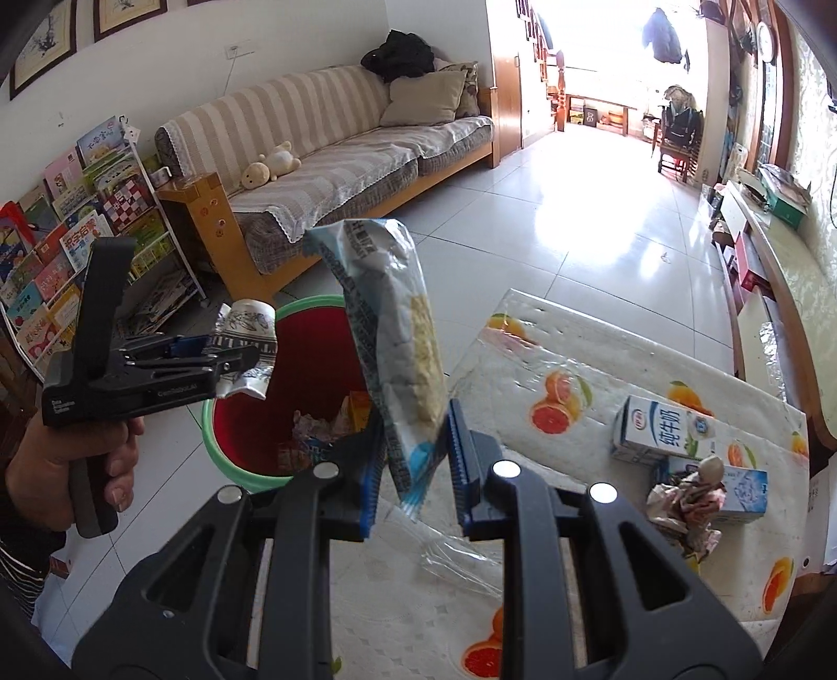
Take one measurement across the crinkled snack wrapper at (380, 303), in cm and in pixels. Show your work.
True size ≈ 7.6 cm
Edges: (349, 219), (434, 444)
Size in the image = √((434 − 349)² + (444 − 219)²) = 241 px
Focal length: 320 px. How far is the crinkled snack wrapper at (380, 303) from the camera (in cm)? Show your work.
Distance = focal length × true size / size in the image = 320 × 7.6 / 241 = 10.1 cm
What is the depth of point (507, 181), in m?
1.80
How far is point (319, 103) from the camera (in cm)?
131.9
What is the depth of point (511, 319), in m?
0.38
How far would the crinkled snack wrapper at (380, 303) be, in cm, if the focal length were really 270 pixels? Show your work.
Distance = focal length × true size / size in the image = 270 × 7.6 / 241 = 8.5 cm
